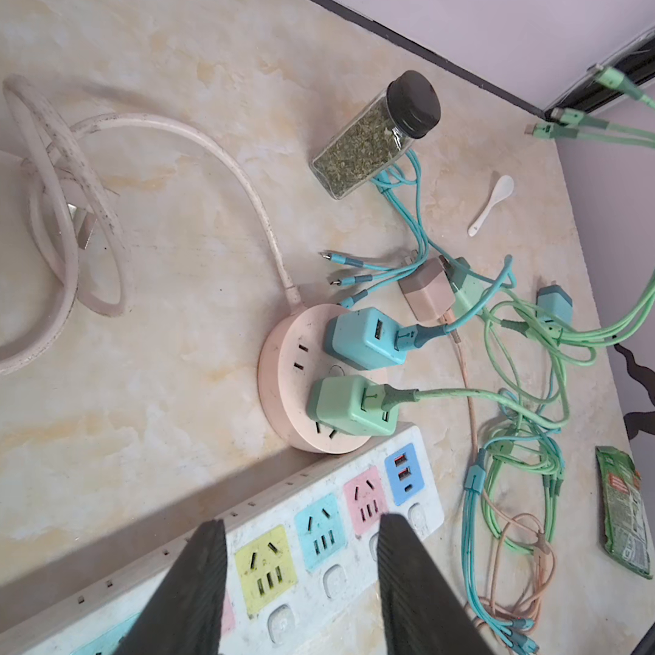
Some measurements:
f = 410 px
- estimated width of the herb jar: 0.04 m.
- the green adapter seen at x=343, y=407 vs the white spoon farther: The white spoon.
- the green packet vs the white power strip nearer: The white power strip.
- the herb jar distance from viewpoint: 0.29 m.
